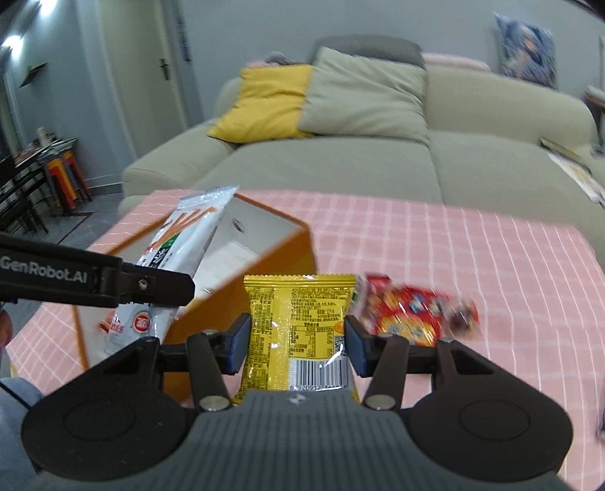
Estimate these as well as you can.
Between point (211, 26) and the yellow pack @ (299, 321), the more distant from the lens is point (211, 26).
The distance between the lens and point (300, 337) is 13.7 cm.
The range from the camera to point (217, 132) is 101.0 cm.
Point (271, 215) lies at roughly 38.7 cm from the camera.
